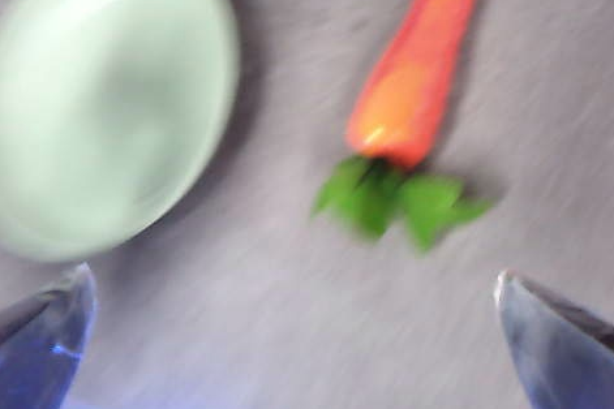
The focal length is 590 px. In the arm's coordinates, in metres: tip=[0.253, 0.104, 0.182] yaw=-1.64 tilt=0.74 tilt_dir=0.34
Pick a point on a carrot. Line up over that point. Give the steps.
Carrot: pixel (420, 59)
Spot straight below the gripper: (418, 324)
Error right in the image ≈ 0.012 m
Error up in the image ≈ 0.127 m
Image right, in the arm's axes = (cos(yaw), sin(yaw)) = (cos(-1.64), sin(-1.64)) = (-0.069, -0.998)
Image up, in the arm's axes = (-sin(yaw), cos(yaw)) = (0.998, -0.069)
Move = error right * image right + error up * image up = 0.012 * (-0.069, -0.998) + 0.127 * (0.998, -0.069) = (0.126, -0.021) m
Target = tip + move = (0.253, 0.104) + (0.126, -0.021) = (0.379, 0.083) m
Length of the move = sqrt(0.126^2 + (-0.021)^2) = 0.128 m
Lined up before the move (within 0.02 m)? 0.128 >= 0.02, so no
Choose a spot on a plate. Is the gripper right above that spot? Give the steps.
Plate: pixel (95, 98)
Spot straight below the gripper: (418, 324)
Error right in the image ≈ -0.206 m
Error up in the image ≈ 0.148 m
Image right, in the arm's axes = (cos(yaw), sin(yaw)) = (cos(-1.64), sin(-1.64)) = (-0.069, -0.998)
Image up, in the arm's axes = (-sin(yaw), cos(yaw)) = (0.998, -0.069)
Move = error right * image right + error up * image up = -0.206 * (-0.069, -0.998) + 0.148 * (0.998, -0.069) = (0.162, 0.195) m
Target = tip + move = (0.253, 0.104) + (0.162, 0.195) = (0.415, 0.299) m
Length of the move = sqrt(0.162^2 + 0.195^2) = 0.254 m
Lined up (within 0.02 m)? 0.254 >= 0.02, so no
